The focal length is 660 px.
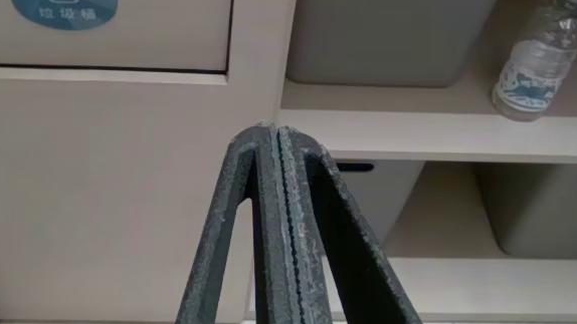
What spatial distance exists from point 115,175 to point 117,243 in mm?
158

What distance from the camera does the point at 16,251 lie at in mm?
906

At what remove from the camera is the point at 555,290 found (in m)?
1.220

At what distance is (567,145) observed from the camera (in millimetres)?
873

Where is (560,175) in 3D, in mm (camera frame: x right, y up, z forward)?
(413, -20, 1060)

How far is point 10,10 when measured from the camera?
0.609 meters

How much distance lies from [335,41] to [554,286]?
0.692m

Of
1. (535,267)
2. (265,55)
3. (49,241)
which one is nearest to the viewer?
(265,55)

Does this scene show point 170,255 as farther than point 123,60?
Yes

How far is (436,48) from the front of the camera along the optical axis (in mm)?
841

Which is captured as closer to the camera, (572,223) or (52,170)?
(52,170)

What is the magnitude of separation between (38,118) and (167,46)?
6.89 inches

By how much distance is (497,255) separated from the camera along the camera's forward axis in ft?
4.111

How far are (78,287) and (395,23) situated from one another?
0.610m

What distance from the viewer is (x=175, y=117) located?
28.69 inches

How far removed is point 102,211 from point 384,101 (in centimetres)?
40.0

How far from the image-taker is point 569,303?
1.205 meters

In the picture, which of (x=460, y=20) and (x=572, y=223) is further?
(x=572, y=223)

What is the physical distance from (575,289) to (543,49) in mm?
592

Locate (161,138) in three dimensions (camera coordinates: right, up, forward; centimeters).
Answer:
(-14.9, 2.7, 75.3)

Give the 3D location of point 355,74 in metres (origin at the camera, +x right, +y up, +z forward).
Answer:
(0.083, 0.113, 0.864)

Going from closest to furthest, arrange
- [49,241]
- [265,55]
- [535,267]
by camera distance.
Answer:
[265,55], [49,241], [535,267]

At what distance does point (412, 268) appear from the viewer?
1.213m
